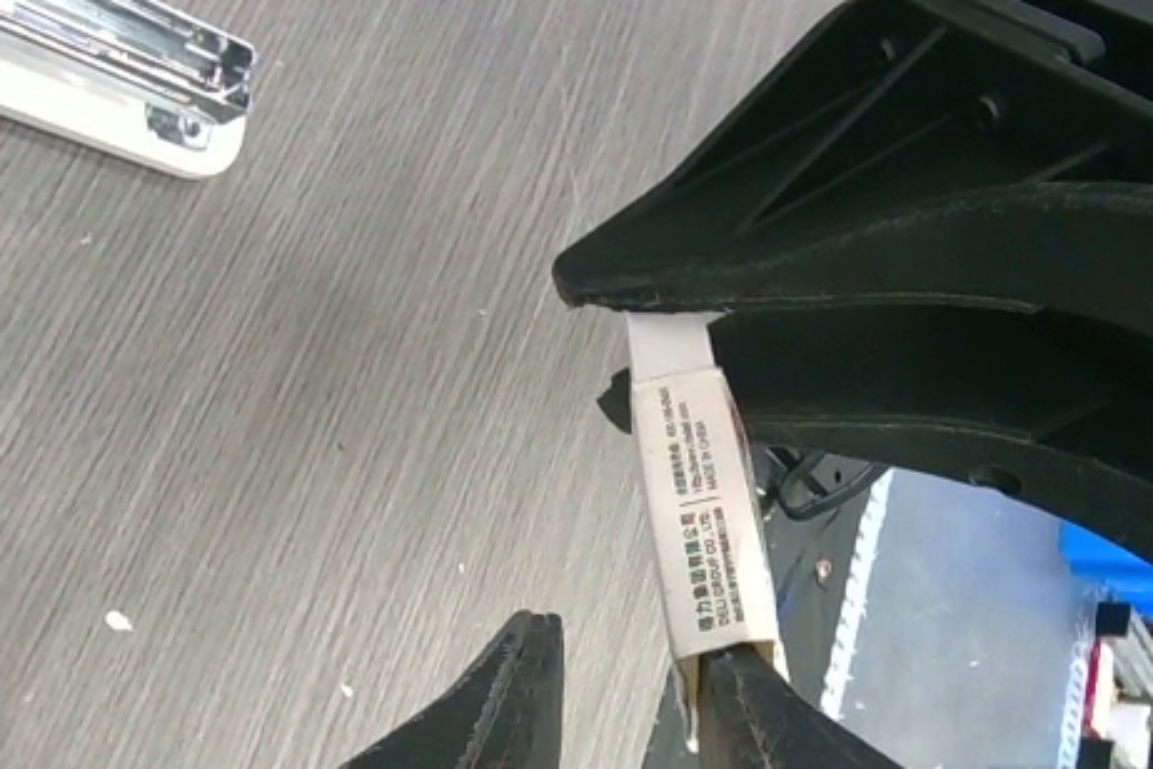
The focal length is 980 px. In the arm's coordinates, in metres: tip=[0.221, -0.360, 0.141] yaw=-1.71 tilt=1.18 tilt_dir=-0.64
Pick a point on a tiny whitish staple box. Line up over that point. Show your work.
Tiny whitish staple box: at (715, 575)
Going straight down, the gripper lands at: (224, 618)
Error right in the picture ≈ -0.001 m
Error up in the picture ≈ 0.009 m
Picture right, in the arm's axes = (cos(yaw), sin(yaw)) = (cos(-1.71), sin(-1.71)) = (-0.139, -0.990)
Picture up, in the arm's axes = (-sin(yaw), cos(yaw)) = (0.990, -0.139)
Move = error right · picture right + error up · picture up = -0.001 · (-0.139, -0.990) + 0.009 · (0.990, -0.139) = (0.009, 0.000) m
Target = tip + move = (0.221, -0.360) + (0.009, 0.000) = (0.230, -0.360) m
Distance to move = √(0.009² + 0.000²) = 0.009 m
Lined up to begin with (within 0.02 m)? 0.009 < 0.02, so yes
